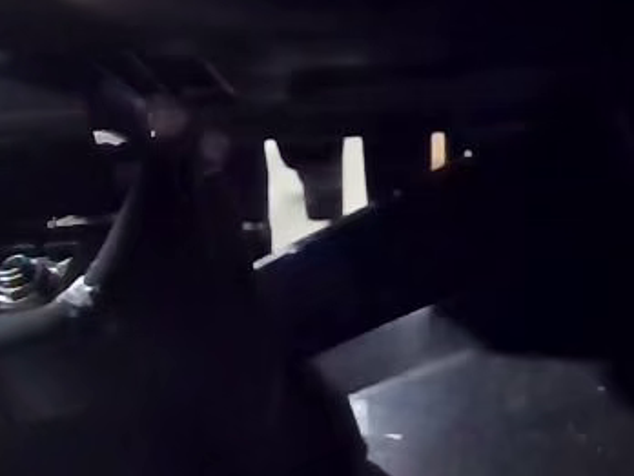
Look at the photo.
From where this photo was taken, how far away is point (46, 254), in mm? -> 64mm.
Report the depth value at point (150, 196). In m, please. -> It's 0.062m away.
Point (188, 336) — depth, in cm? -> Its depth is about 6.3cm.
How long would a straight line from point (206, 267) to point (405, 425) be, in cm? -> It comes to 6.6cm.
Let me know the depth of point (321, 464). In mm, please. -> It's about 87mm away.
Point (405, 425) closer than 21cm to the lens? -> Yes
